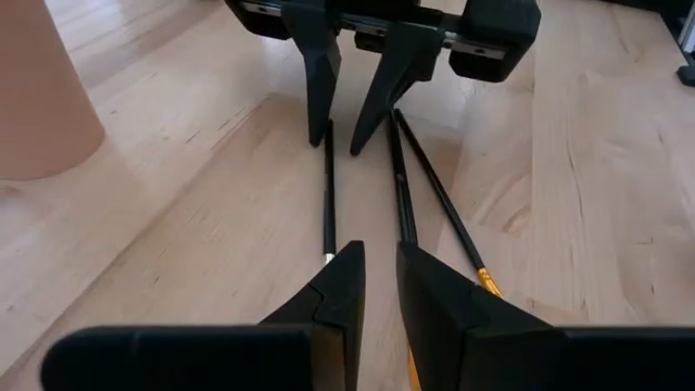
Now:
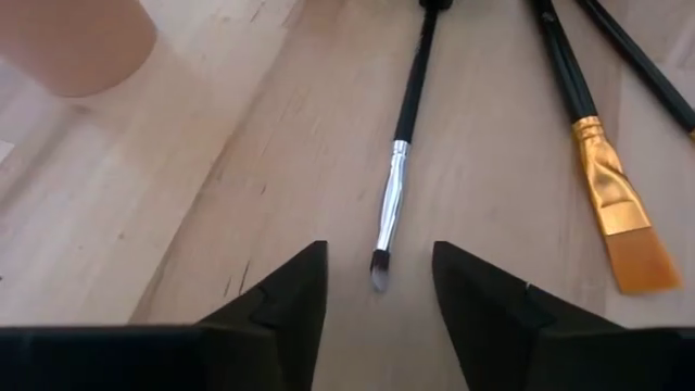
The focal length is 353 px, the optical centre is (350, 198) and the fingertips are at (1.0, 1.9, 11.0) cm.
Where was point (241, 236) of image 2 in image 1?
[125, 317]
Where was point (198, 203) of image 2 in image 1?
[95, 285]
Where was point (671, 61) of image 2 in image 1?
[475, 219]
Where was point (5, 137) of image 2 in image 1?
out of view
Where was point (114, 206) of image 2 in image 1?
[13, 279]
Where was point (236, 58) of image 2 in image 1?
[165, 169]
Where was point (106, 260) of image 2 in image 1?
out of view
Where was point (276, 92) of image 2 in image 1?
[190, 201]
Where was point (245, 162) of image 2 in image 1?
[148, 254]
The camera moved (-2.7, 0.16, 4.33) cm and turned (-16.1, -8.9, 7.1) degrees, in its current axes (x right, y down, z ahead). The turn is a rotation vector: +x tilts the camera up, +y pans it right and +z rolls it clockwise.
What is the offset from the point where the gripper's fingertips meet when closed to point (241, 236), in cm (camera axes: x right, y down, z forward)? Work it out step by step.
Match in image 1: (125, 317)
Lens distortion: small, but the point shifts too little to triangulate reliably
Depth ≈ 12.3 cm
Right of the camera = (x − centre x) × depth / focal length = (241 − 350) × 12.3 / 353 = -3.8 cm
Down from the camera = (y − centre y) × depth / focal length = (236 − 198) × 12.3 / 353 = 1.3 cm
From the fingertips = (right, down, depth) − fingertips = (-3.8, 1.3, 12.3) − (1.0, 1.9, 11.0) = (-4.8, -0.6, 1.3) cm
Would the fingertips close on that exact spot? maybe
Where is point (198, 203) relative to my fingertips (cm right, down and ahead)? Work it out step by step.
Match in image 1: (95, 285)
Lens distortion: small, but the point shifts too little to triangulate reliably
Depth ≈ 13.0 cm
Right of the camera = (x − centre x) × depth / focal length = (198 − 350) × 13.0 / 353 = -5.6 cm
Down from the camera = (y − centre y) × depth / focal length = (203 − 198) × 13.0 / 353 = 0.2 cm
From the fingertips = (right, down, depth) − fingertips = (-5.6, 0.2, 13.0) − (1.0, 1.9, 11.0) = (-6.6, -1.7, 2.0) cm
Would the fingertips close on that exact spot? no
